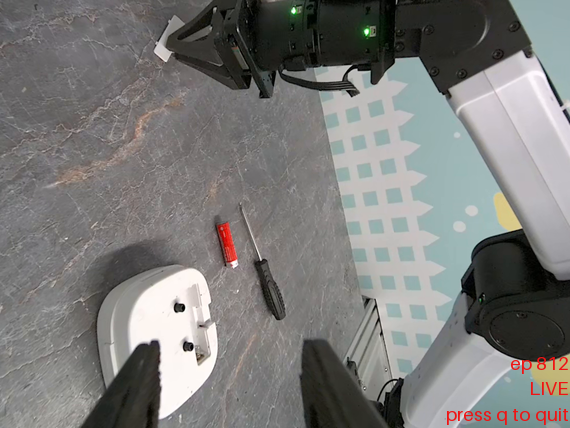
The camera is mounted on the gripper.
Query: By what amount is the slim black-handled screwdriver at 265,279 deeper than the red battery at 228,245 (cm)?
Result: My estimate is 6.2 cm.
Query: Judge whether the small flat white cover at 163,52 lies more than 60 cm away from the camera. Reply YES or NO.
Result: NO
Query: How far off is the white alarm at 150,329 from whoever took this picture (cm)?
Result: Close to 24.7 cm.
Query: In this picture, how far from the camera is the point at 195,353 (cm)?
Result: Estimated at 29.3 cm.
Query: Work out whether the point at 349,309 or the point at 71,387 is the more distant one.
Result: Farther: the point at 349,309
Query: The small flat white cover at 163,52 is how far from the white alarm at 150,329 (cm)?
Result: The distance is about 25.0 cm.
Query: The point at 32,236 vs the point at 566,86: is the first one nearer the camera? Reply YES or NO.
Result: YES
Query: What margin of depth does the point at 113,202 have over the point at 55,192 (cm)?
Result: The gap is 4.4 cm.
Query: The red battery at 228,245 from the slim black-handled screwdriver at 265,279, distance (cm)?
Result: That's roughly 8.4 cm.
